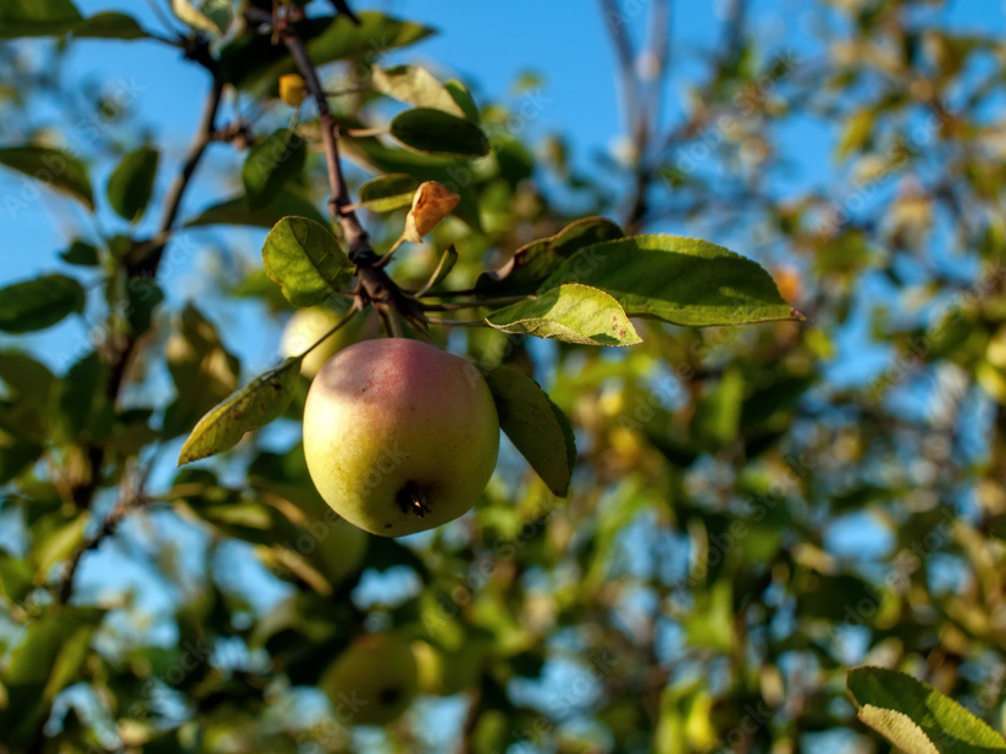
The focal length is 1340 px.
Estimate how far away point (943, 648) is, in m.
0.675
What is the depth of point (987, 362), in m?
0.730
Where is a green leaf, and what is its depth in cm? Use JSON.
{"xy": [676, 282], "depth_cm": 35.3}
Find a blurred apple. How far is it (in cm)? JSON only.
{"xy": [372, 680], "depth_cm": 64.3}
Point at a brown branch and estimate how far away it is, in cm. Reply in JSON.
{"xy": [131, 338], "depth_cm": 49.0}
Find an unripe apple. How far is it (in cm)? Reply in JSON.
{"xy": [398, 436], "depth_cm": 34.5}
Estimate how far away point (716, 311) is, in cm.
34.6
